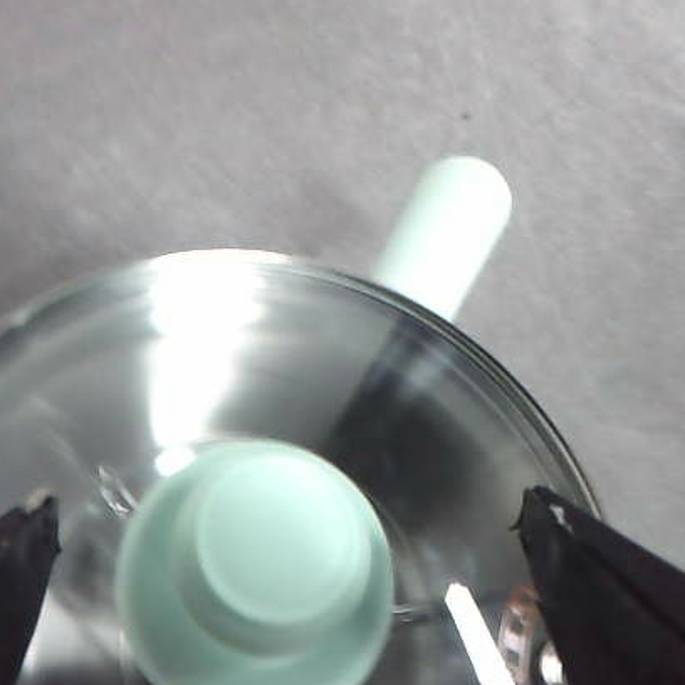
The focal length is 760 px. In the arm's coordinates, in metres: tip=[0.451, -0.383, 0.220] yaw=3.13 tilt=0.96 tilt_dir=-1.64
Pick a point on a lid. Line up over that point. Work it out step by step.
Lid: pixel (89, 397)
Spot straight below the gripper: (297, 514)
Offset right in the image ≈ -0.046 m
Offset up in the image ≈ 0.043 m
Image right, in the arm's axes = (cos(yaw), sin(yaw)) = (cos(3.13), sin(3.13)) = (-1.000, 0.012)
Image up, in the arm's axes = (-sin(yaw), cos(yaw)) = (-0.012, -1.000)
Move = offset right × image right + offset up × image up = -0.046 × (-1.000, 0.012) + 0.043 × (-0.012, -1.000) = (0.045, -0.044) m
New position = tip + move = (0.451, -0.383) + (0.045, -0.044) = (0.496, -0.427) m
Length of the move = √(0.045² + (-0.044)²) = 0.063 m
Lined up before moving (within 0.02 m)? 0.063 ≥ 0.02, so no
